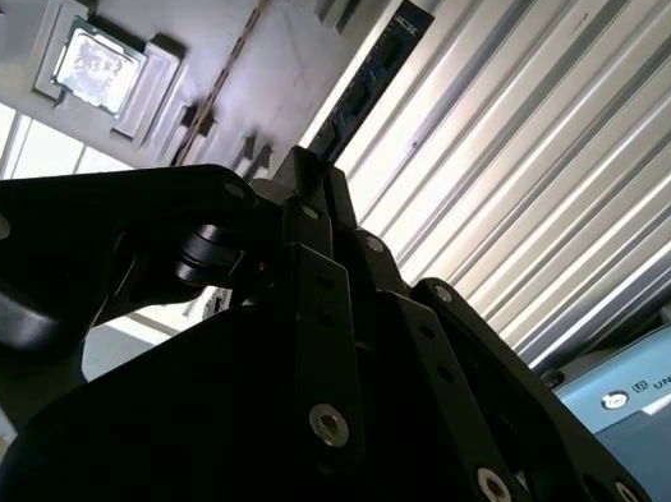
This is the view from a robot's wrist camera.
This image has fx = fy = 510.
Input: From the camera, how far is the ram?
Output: 14.0 cm
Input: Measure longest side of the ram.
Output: 5.0 cm
